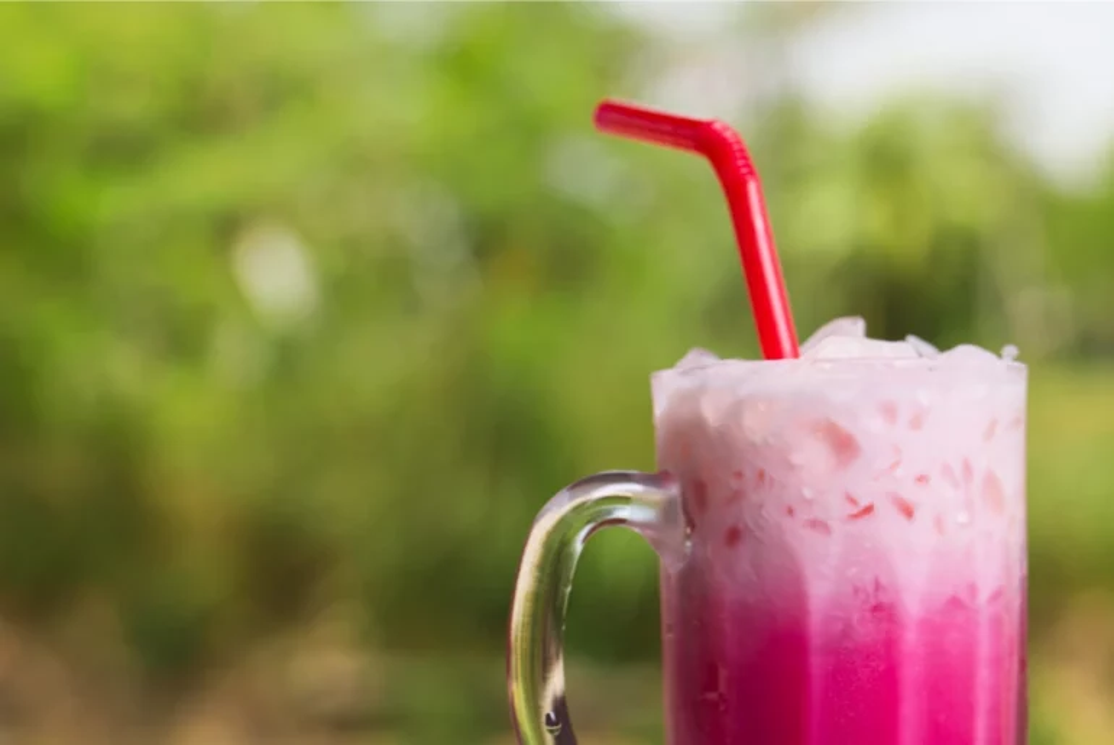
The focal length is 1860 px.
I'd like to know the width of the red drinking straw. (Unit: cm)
0.8
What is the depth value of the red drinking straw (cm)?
39.1
